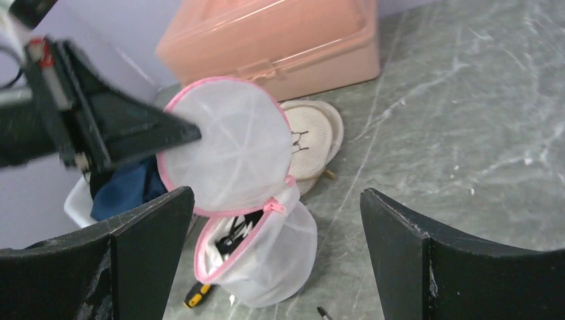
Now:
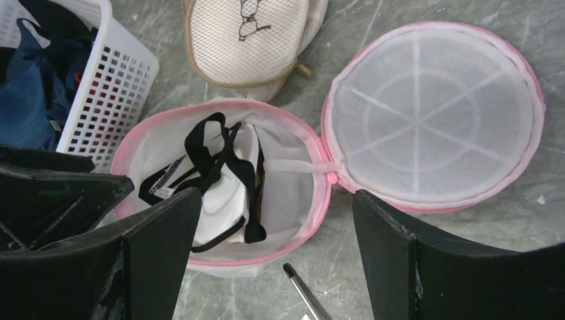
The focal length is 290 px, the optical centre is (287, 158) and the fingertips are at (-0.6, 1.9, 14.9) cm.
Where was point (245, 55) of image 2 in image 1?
[292, 163]
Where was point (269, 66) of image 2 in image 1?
[308, 169]
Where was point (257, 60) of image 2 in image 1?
[300, 166]
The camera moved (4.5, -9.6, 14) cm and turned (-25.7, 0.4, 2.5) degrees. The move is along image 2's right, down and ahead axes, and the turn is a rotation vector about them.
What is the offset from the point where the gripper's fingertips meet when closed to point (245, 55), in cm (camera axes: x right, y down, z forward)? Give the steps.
Match in image 1: (292, 163)
Lens distortion: small
Corrected for the turn = (292, 163) rotated by (25.7, -0.4, -2.5) degrees = (287, 24)
Parallax in x = 287 − 245 = 42 px
Pixels from centre = 287 − 287 = 0 px
Depth = (focal length × move right − pixels from centre × move ahead) / parallax = (290 × 4.5 − 0 × 14) / 42 = (1305 − 0) / 42 = 1305 / 42 = 31.1 cm
Right of the camera = (x − centre x) × depth / focal length = (245 − 287) × 31.1 / 290 = -4.5 cm
Down from the camera = (y − centre y) × depth / focal length = (55 − 158) × 31.1 / 290 = -11.0 cm
From the fingertips = (right, down, depth) − fingertips = (-4.5, -11.0, 31.1) − (-0.6, 1.9, 14.9) = (-3.9, -12.9, 16.2) cm
Between the fingers? no
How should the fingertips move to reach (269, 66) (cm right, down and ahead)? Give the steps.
Match in image 1: (308, 169)
Lens distortion: small
Corrected for the turn = (308, 169) rotated by (25.7, -0.4, -2.5) degrees = (305, 31)
Parallax in x = 305 − 269 = 36 px
Pixels from centre = 305 − 287 = 18 px
Depth = (focal length × move right − pixels from centre × move ahead) / parallax = (290 × 4.5 − 18 × 14) / 36 = (1305 − 252) / 36 = 1053 / 36 = 29.2 cm
Right of the camera = (x − centre x) × depth / focal length = (269 − 287) × 29.2 / 290 = -1.8 cm
Down from the camera = (y − centre y) × depth / focal length = (66 − 158) × 29.2 / 290 = -9.3 cm
From the fingertips = (right, down, depth) − fingertips = (-1.8, -9.3, 29.2) − (-0.6, 1.9, 14.9) = (-1.2, -11.2, 14.3) cm
Between the fingers? no
